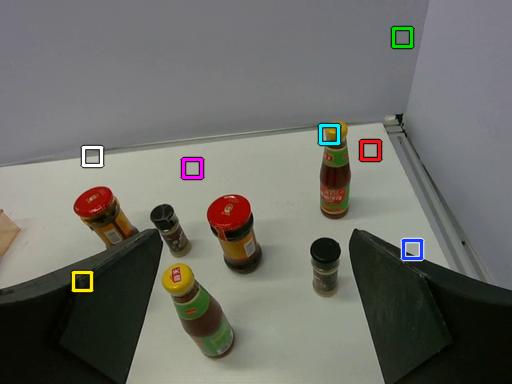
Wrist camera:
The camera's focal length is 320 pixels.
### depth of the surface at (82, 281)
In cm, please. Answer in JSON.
{"estimate_cm": 8.5}

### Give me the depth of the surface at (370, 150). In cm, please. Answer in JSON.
{"estimate_cm": 69.8}

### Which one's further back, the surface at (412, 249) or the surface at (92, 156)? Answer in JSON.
{"estimate": "surface at (92, 156)"}

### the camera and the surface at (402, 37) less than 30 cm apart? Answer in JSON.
{"estimate": false}

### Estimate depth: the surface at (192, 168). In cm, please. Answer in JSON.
{"estimate_cm": 75.3}

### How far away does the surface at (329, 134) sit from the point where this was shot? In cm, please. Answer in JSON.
{"estimate_cm": 46.5}

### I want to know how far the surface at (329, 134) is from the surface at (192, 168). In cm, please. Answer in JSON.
{"estimate_cm": 38.9}

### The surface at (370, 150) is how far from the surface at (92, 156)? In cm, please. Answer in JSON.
{"estimate_cm": 74.1}

